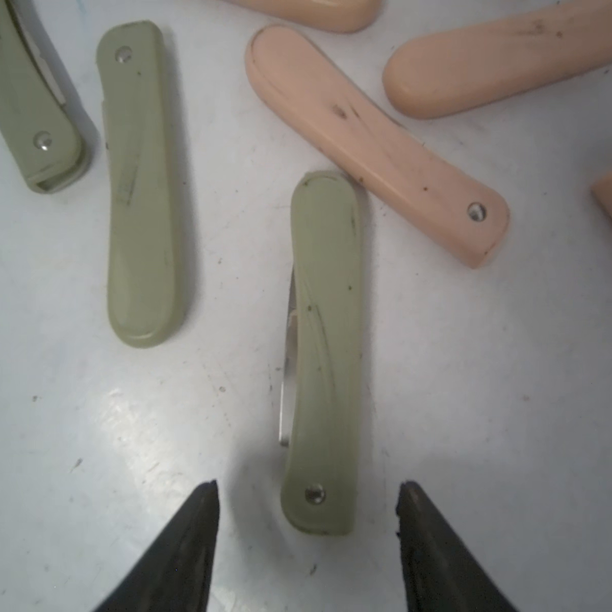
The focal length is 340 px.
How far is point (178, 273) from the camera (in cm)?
10.5
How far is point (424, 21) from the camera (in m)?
0.119
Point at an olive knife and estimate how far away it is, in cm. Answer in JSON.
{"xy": [324, 349], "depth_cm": 9.9}
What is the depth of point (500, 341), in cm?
10.7
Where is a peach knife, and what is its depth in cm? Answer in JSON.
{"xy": [377, 148], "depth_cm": 10.5}
